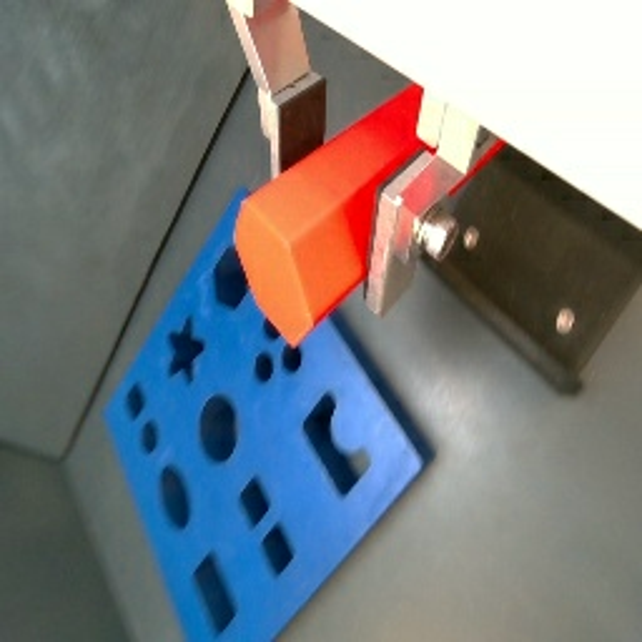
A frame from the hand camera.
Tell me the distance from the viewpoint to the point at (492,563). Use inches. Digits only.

10.8

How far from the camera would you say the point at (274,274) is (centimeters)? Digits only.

12.8

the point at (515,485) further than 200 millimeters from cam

Yes

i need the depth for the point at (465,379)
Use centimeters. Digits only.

29.5

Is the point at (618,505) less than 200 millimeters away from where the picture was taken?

No

